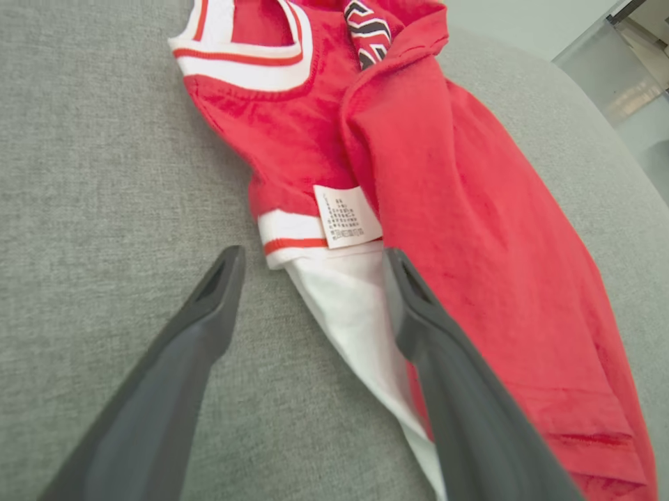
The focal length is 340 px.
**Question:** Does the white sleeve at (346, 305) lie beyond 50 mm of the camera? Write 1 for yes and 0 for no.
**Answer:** 1

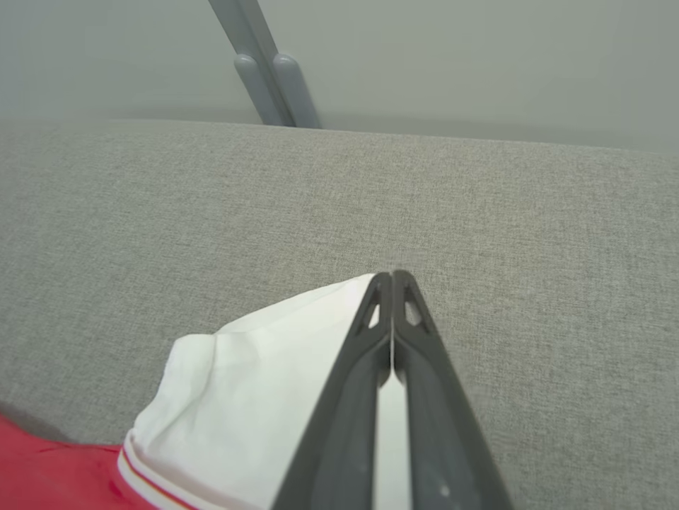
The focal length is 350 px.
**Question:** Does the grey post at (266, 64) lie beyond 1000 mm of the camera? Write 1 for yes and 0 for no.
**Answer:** 0

